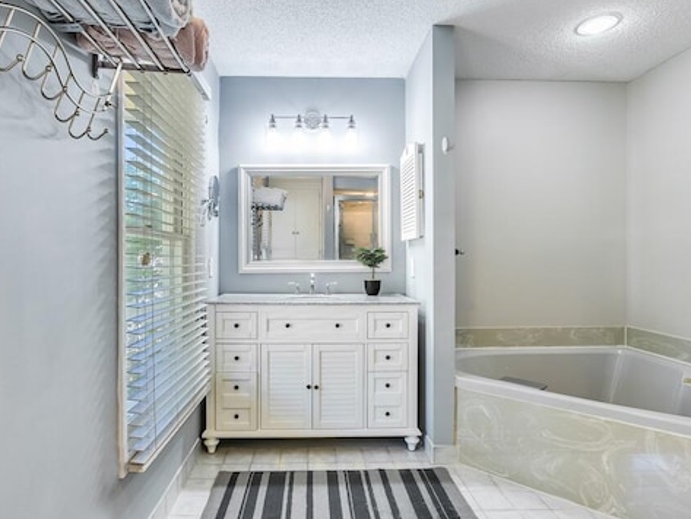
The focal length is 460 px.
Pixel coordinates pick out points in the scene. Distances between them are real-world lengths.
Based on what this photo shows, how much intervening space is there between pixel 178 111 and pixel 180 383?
1.20 metres

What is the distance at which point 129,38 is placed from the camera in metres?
1.19

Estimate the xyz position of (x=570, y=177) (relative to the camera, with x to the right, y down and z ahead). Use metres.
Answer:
(1.53, -0.56, 3.23)

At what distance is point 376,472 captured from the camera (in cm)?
239

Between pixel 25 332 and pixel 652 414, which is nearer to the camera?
pixel 25 332

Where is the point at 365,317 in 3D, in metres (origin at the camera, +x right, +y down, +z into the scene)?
(0.11, 0.34, 2.64)

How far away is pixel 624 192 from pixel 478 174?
3.35 ft

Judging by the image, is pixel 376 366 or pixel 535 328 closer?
pixel 376 366

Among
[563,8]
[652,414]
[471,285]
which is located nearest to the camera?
[652,414]

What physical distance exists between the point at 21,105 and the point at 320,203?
2.25 meters

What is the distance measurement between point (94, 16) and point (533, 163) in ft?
9.48

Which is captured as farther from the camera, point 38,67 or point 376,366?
point 376,366

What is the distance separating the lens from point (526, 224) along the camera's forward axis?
10.5 feet

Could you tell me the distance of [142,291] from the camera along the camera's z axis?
5.25 feet

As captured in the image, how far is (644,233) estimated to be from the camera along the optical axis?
312 cm

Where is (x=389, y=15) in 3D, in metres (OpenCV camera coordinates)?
(0.22, -1.23, 2.36)

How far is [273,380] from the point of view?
8.52 feet

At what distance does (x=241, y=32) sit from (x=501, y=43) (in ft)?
4.83

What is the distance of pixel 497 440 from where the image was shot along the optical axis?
2.38 metres

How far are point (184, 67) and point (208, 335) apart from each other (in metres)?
1.59

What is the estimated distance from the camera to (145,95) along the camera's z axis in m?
1.62

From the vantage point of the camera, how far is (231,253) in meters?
3.09

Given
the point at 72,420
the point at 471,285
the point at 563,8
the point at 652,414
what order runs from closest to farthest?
1. the point at 72,420
2. the point at 652,414
3. the point at 563,8
4. the point at 471,285
